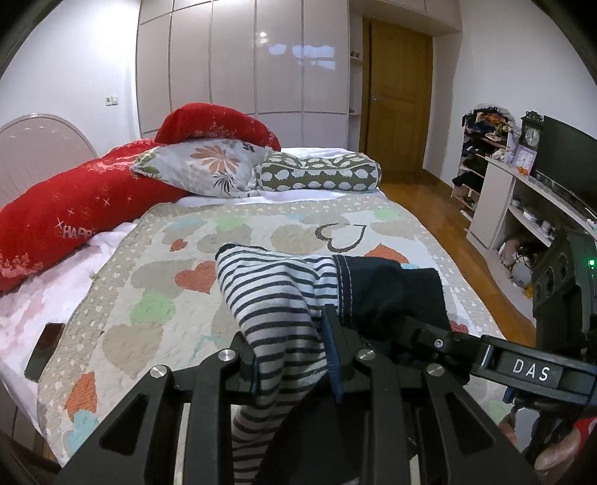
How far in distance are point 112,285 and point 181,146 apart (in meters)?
0.526

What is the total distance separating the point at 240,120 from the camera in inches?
31.16

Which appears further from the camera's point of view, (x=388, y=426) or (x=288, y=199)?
(x=288, y=199)

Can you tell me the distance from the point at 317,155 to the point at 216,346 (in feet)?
3.311

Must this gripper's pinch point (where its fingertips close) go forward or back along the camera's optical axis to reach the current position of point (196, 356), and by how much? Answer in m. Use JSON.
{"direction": "forward", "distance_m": 0.142}

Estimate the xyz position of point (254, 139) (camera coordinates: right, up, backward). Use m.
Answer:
(-0.182, 0.481, -0.898)

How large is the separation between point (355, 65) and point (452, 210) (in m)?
1.846

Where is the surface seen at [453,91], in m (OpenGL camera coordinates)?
(1.786, 1.813, -1.662)

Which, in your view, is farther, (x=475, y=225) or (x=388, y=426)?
(x=475, y=225)

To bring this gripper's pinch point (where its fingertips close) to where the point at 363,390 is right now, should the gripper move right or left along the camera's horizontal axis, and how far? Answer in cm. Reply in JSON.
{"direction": "right", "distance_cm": 2.3}

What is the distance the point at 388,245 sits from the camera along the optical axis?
0.464m

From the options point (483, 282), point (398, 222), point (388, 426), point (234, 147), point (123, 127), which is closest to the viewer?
point (388, 426)

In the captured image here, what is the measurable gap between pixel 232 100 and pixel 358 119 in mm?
1445

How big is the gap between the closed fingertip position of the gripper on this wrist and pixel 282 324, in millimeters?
33

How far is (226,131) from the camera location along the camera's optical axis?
78.2 cm

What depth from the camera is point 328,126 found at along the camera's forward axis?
1883 millimetres

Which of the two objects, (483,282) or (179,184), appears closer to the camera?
(179,184)

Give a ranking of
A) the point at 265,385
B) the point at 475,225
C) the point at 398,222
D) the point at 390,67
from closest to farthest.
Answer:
1. the point at 265,385
2. the point at 398,222
3. the point at 475,225
4. the point at 390,67

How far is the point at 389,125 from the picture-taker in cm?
233.8

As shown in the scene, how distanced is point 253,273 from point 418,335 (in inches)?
3.96

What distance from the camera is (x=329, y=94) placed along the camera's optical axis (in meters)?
1.705

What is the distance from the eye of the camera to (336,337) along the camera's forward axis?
0.297ft

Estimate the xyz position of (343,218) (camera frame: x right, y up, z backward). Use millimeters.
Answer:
(122, 84, -579)

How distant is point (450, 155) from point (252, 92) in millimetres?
2241

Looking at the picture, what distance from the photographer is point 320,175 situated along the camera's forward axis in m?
0.703

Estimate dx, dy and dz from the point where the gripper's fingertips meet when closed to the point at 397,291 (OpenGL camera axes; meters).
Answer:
(0.066, 0.009, -0.008)

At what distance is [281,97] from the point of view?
170.8cm
